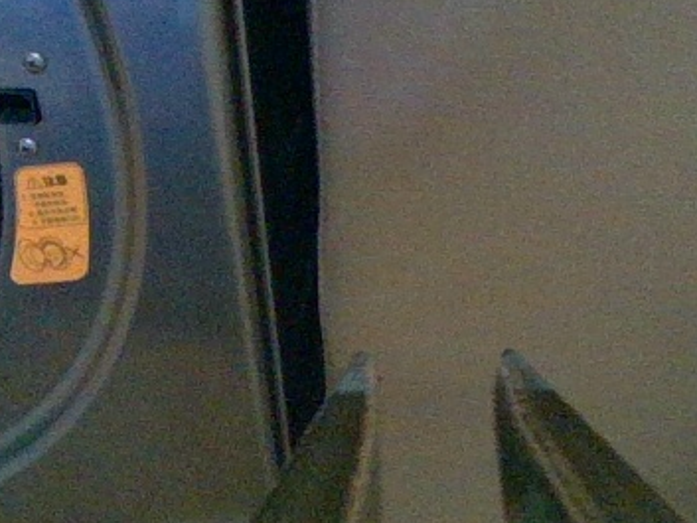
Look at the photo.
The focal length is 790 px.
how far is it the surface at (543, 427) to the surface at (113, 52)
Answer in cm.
25.9 cm
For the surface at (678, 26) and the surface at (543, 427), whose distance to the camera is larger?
The surface at (678, 26)
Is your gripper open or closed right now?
Your gripper is open.
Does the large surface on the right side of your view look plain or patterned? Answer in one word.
Plain
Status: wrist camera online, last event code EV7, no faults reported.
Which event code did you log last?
EV7
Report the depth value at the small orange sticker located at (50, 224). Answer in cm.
34.7 cm
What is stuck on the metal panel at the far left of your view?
An orange label
